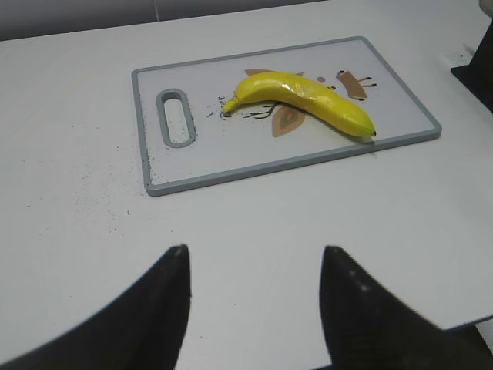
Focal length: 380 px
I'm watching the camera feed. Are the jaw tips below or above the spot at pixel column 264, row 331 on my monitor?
above

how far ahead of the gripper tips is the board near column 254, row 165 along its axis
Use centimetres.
approximately 31.0 centimetres

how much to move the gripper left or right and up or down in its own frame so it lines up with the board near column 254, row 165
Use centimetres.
right 0.2 centimetres / down 7.0 centimetres

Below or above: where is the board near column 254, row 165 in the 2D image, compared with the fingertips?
above

